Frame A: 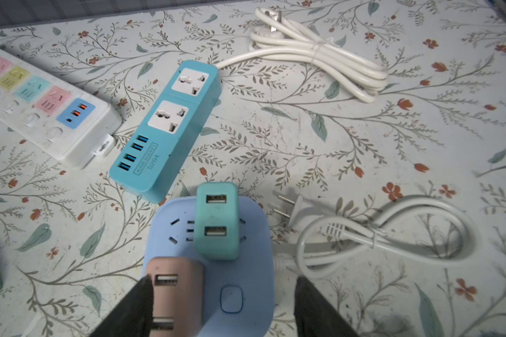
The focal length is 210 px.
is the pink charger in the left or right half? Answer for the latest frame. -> left
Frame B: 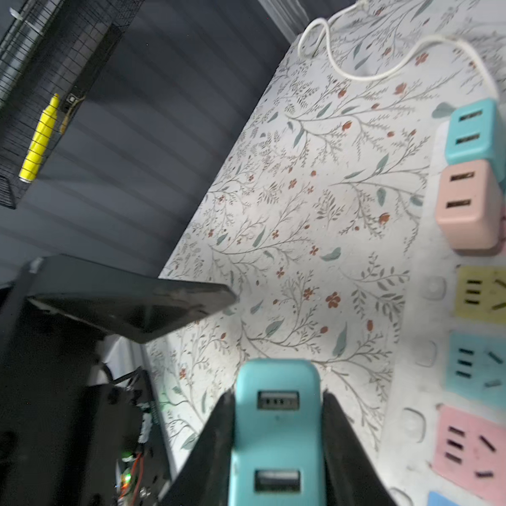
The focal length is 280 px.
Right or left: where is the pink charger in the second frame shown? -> right
